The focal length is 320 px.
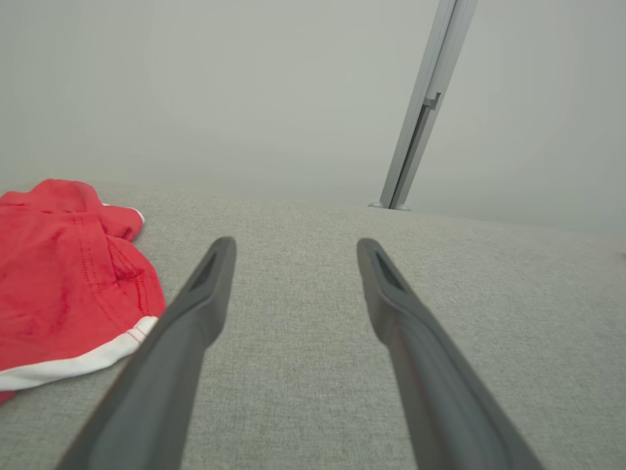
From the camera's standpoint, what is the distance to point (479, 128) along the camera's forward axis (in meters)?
0.695

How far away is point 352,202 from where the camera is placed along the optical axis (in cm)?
77.8

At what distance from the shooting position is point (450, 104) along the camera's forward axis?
2.182ft

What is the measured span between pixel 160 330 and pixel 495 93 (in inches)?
30.81

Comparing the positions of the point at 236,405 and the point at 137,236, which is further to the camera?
the point at 137,236

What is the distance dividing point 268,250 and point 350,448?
0.601 ft

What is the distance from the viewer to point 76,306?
0.218 meters

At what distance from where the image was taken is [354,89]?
2.102 ft

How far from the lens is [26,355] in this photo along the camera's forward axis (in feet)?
0.563

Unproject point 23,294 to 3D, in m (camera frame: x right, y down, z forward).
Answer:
(-0.188, 0.039, 0.200)

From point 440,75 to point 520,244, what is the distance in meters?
0.397

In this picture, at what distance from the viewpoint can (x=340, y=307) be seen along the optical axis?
266 mm

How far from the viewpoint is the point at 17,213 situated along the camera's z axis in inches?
9.46

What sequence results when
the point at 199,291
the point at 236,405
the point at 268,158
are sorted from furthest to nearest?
the point at 268,158, the point at 236,405, the point at 199,291

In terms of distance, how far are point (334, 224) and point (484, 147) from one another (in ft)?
1.717

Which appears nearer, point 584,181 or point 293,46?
point 293,46

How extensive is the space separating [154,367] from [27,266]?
0.222m

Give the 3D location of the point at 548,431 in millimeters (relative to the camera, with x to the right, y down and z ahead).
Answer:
(152, 126, 206)

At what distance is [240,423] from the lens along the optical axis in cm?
18.2

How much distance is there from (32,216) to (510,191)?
35.11 inches

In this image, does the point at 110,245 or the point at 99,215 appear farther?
the point at 99,215

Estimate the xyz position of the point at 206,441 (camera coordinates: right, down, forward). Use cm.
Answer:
(-5.7, 11.1, 17.3)

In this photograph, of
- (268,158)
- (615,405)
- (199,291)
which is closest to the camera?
(199,291)
